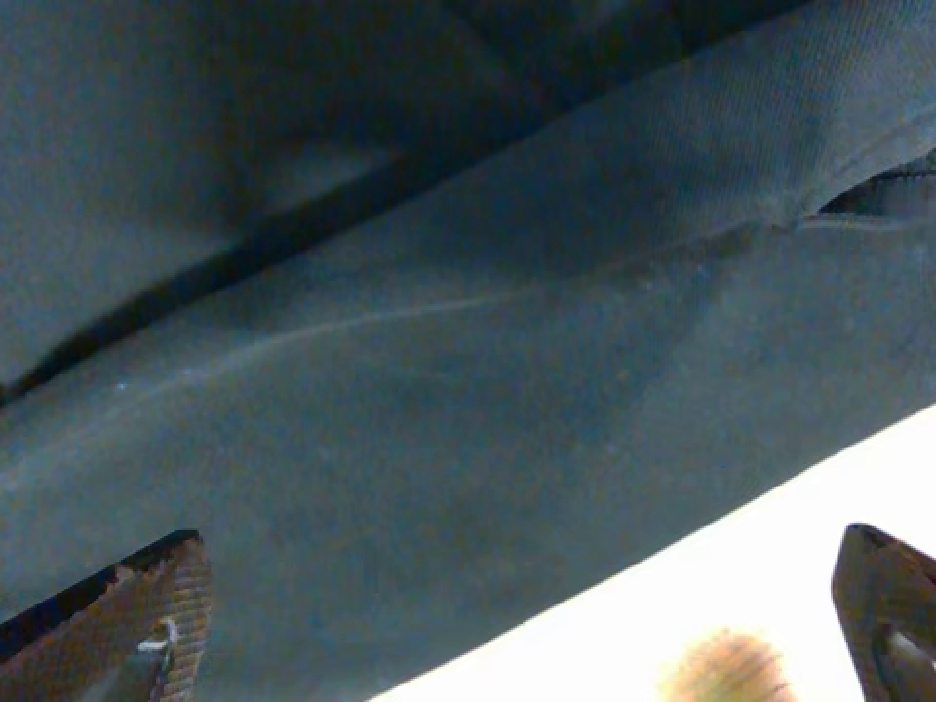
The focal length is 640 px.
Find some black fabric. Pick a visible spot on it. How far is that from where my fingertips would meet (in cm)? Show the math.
Where the fingertips would meet: at (515, 580), depth ≈ 9.5 cm
Black fabric: at (441, 418), depth ≈ 16.8 cm
Forward = object depth − fingertip depth = 16.8 − 9.5 = 7.3 cm
Right of the fingertips ≈ -2.0 cm
Down from the fingertips ≈ -1.6 cm
Total distance = √(forward² + right² + down²) = √(7.3² + (-2.0)² + (-1.6)²) = 7.7 cm
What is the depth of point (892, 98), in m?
0.134
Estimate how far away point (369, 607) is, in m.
0.189
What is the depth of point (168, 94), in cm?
14.5
